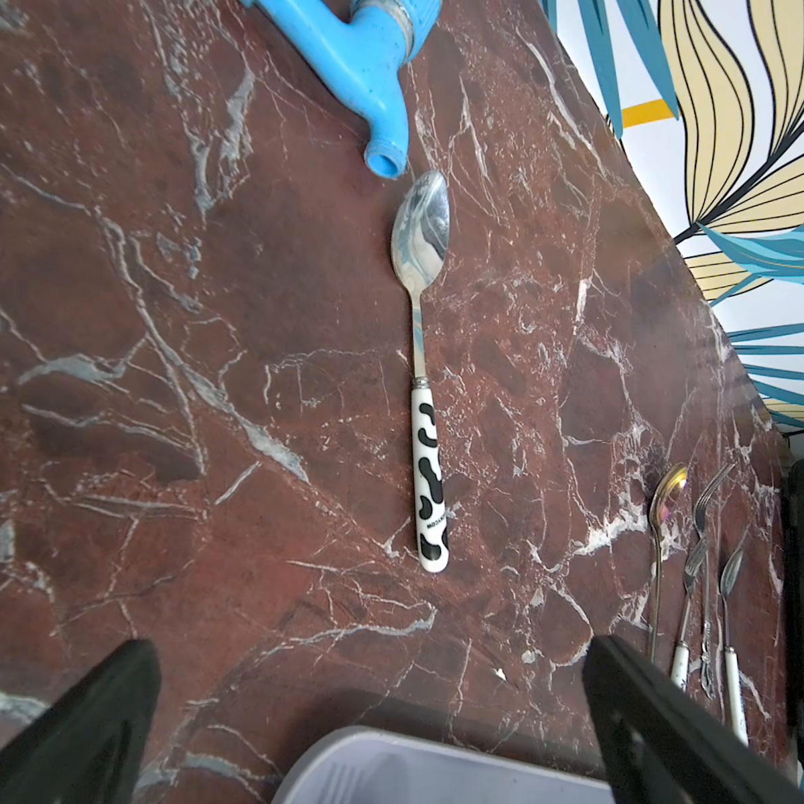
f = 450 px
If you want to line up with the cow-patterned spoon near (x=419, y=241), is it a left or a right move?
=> right
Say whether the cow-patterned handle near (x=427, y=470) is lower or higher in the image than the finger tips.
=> higher
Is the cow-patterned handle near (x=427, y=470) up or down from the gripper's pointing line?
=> down
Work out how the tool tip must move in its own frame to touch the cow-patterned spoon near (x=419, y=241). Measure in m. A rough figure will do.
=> right by 0.02 meters, up by 0.05 meters, forward by 0.17 meters
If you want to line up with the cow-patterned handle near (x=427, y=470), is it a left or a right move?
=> right
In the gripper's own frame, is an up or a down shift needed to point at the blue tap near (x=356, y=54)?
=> up
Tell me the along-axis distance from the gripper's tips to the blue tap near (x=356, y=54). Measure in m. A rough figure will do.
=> 0.17 meters
